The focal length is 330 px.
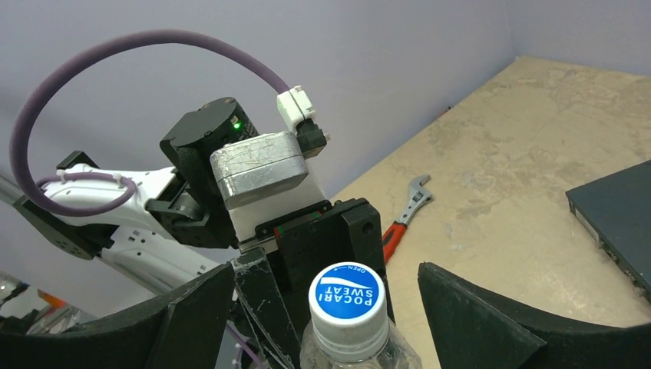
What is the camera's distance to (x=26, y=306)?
133.9 centimetres

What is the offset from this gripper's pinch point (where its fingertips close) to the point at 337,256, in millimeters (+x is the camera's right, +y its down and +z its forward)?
(6, 8, 71)

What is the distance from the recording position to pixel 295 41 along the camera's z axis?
26.29 inches

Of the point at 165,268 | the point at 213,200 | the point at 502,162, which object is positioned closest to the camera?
the point at 213,200

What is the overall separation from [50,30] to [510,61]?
0.965m

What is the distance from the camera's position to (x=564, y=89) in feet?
2.165

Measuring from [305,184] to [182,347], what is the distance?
0.120 metres

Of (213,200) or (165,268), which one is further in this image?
(165,268)

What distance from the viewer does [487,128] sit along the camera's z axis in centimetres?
70.1

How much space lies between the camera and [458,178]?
650mm

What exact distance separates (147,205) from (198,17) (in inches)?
16.98

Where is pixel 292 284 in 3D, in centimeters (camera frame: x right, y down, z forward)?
(-2.5, 6.1, 21.1)

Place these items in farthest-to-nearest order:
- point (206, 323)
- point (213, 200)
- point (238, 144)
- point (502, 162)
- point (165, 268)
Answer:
point (502, 162) > point (165, 268) > point (213, 200) > point (238, 144) > point (206, 323)

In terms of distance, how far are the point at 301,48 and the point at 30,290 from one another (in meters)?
1.461

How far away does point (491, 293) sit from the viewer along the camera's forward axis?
0.320ft

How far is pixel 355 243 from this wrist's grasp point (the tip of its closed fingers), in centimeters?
5.6

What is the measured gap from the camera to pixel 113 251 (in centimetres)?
44.8

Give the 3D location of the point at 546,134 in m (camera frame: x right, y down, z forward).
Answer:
(0.396, -0.100, 0.609)

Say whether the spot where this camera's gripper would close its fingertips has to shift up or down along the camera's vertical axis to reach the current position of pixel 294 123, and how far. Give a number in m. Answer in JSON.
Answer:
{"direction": "up", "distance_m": 0.070}

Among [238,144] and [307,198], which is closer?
[238,144]

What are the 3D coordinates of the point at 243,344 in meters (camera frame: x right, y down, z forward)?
(-0.158, 0.281, 0.598)

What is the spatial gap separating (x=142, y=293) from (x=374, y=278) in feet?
3.549

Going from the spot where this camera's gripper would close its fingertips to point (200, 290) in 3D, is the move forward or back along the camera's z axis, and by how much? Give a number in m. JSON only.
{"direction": "back", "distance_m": 0.041}

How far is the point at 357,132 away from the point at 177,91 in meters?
0.397

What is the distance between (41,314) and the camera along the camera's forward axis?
1.348m

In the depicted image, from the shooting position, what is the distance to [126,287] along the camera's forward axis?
0.960m
